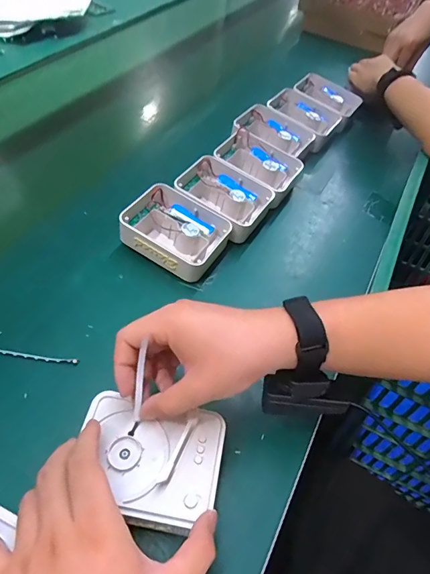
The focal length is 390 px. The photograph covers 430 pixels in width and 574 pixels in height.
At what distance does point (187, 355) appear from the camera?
312 mm

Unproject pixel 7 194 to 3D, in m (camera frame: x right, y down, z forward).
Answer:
(-0.482, -0.215, 0.909)

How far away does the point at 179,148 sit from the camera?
1.249 m

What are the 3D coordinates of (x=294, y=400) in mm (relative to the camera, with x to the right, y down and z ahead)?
(67, 96, 331)

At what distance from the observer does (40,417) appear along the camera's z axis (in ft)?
1.522

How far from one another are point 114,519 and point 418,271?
79.3 cm

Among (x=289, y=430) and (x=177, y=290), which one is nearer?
(x=289, y=430)

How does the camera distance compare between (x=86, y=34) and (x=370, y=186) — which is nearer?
(x=370, y=186)

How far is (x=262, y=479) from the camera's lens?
378 mm

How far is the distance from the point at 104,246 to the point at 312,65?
85.2cm

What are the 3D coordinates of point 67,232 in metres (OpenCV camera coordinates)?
(-0.190, -0.071, 0.507)

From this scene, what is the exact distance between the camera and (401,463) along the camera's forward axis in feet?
1.897

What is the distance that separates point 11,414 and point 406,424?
48.2cm

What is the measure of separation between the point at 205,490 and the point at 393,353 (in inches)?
7.86

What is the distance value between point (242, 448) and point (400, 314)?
197 millimetres

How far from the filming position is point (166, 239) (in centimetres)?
54.6

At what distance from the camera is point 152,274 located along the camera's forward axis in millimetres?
513

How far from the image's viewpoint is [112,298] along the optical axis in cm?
51.2

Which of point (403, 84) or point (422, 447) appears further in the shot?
point (403, 84)

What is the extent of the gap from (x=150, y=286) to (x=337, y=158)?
0.470 meters

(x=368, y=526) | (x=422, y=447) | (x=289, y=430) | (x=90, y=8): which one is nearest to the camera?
(x=289, y=430)

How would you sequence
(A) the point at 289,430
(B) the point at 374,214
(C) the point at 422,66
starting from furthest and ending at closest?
(C) the point at 422,66, (B) the point at 374,214, (A) the point at 289,430

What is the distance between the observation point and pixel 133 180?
4.353ft
